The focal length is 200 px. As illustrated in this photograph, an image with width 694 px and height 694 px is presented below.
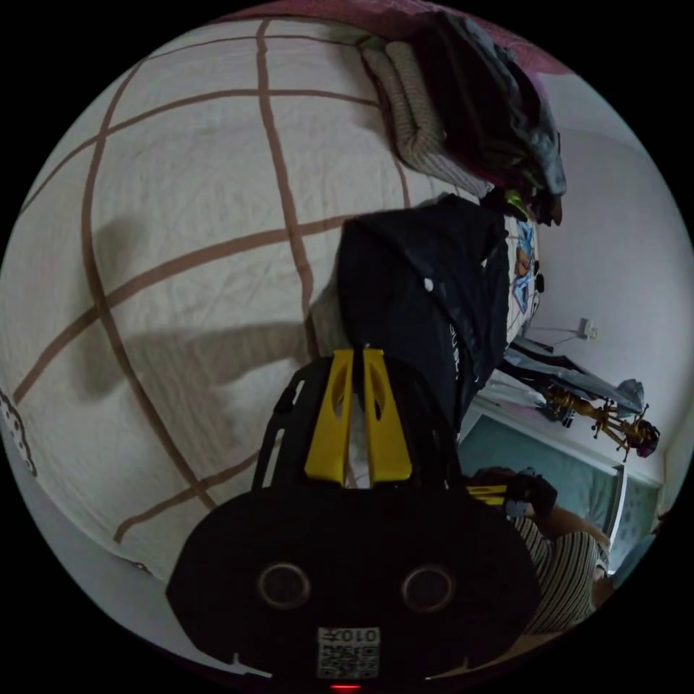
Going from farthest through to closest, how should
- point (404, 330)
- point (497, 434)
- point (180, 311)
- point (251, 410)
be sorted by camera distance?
point (497, 434) > point (404, 330) > point (251, 410) > point (180, 311)

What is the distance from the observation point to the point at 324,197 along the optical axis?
0.194 metres

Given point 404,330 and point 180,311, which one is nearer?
point 180,311

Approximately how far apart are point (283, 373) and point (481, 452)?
2.310m

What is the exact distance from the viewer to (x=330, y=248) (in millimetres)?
216

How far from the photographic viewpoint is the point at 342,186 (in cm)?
20.2

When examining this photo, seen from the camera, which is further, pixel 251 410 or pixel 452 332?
pixel 452 332

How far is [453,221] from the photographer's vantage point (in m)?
0.324

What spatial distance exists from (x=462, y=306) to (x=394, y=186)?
296 mm

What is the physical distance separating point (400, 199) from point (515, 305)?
1.028 m

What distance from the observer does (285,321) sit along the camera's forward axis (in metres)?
0.209

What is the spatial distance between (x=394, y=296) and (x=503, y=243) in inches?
26.40

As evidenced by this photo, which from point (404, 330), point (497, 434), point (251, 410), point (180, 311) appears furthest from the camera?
point (497, 434)

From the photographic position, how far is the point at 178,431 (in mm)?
158

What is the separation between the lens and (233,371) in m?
0.187

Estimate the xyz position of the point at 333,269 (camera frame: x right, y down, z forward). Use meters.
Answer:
(-0.018, -0.097, 0.225)

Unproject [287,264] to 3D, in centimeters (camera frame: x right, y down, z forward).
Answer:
(-6.4, -9.0, 19.4)

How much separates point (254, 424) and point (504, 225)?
979 millimetres

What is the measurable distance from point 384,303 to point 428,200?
0.240 meters

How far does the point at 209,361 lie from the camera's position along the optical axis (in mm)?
170

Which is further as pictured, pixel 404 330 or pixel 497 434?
pixel 497 434

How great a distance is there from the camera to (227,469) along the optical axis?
0.195m

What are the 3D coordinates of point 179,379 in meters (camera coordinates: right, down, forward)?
(-0.164, 0.026, 0.155)
